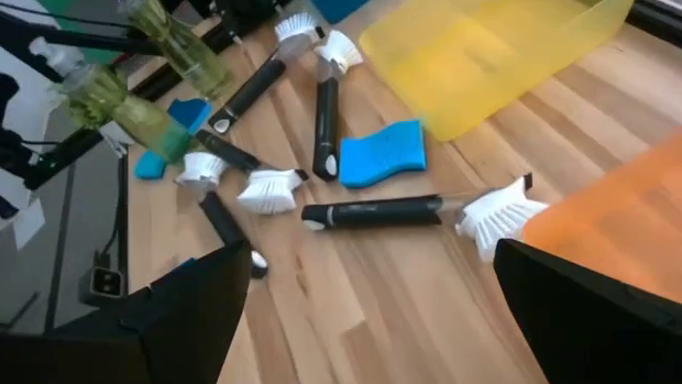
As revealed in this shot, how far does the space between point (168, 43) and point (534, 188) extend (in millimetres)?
588

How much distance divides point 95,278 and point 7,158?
458mm

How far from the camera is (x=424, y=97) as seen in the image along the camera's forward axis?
462 mm

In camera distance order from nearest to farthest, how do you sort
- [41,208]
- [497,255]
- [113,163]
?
[497,255] → [113,163] → [41,208]

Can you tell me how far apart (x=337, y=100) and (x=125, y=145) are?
1.610 ft

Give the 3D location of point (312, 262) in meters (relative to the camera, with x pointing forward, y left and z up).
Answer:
(0.414, 0.032, -0.082)

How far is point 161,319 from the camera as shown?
0.063 m

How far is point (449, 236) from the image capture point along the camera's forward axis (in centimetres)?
35.9

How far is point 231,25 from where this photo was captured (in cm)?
72.4

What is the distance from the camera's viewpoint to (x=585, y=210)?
0.313 meters

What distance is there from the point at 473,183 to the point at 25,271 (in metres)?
2.845

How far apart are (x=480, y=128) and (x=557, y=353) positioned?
359mm

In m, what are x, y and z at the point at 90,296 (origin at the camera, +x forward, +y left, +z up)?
(0.475, 0.333, -0.139)

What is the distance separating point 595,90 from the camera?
364 mm

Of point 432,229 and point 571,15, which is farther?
point 571,15

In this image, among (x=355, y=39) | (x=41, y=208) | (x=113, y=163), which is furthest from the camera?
(x=41, y=208)

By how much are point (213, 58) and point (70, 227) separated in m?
2.232

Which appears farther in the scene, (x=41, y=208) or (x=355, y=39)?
(x=41, y=208)

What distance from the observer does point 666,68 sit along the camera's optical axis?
342mm

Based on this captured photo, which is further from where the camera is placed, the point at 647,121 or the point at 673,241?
the point at 647,121

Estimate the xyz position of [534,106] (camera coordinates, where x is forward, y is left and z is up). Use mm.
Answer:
(387, -213, 95)

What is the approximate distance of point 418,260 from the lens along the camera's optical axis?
0.361m

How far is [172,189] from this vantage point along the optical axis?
23.54 inches
